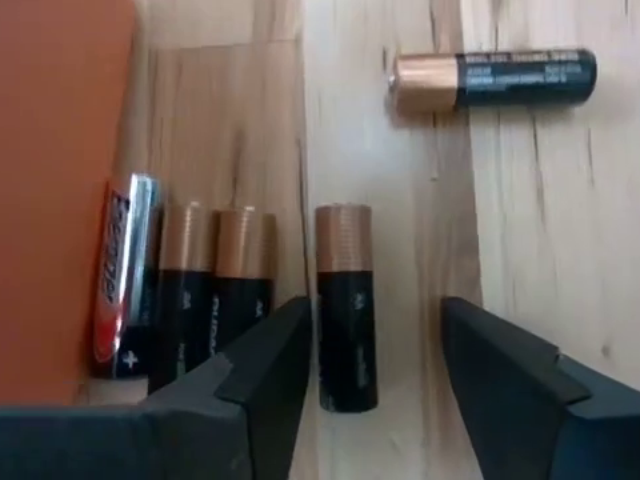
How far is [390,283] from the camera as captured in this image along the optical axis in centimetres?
11.0

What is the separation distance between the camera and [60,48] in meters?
0.088

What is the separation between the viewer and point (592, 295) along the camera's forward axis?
0.105m

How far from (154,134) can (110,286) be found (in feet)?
0.140

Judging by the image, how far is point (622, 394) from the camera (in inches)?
2.32

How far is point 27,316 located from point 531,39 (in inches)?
5.30

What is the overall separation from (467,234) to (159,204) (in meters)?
0.078

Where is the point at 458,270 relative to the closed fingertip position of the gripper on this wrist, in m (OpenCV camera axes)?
(0.019, -0.012, 0.000)

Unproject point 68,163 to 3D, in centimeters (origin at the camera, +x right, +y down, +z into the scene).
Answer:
(-5.3, -1.6, 9.3)

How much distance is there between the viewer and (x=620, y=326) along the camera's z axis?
0.341 ft

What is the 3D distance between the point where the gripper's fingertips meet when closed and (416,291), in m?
0.011

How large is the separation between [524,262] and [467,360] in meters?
0.035

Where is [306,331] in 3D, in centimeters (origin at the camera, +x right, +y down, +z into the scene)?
(-0.3, 2.0, 9.4)

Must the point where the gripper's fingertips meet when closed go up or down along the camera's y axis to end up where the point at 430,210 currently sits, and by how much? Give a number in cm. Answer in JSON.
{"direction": "up", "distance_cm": 2.8}

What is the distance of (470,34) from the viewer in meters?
0.115

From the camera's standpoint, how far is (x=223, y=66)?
119 millimetres

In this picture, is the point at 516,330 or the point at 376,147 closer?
the point at 516,330

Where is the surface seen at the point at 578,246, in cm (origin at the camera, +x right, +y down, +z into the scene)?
(6.6, 0.2, 10.7)

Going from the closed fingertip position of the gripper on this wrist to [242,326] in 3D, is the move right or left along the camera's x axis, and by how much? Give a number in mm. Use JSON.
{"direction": "left", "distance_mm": 34}

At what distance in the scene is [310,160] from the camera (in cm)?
11.5

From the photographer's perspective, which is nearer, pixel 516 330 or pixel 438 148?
pixel 516 330

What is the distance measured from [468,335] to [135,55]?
0.113 m

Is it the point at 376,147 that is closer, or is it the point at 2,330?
the point at 2,330

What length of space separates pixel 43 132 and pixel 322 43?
0.232 ft

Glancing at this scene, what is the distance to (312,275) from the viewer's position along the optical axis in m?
0.111
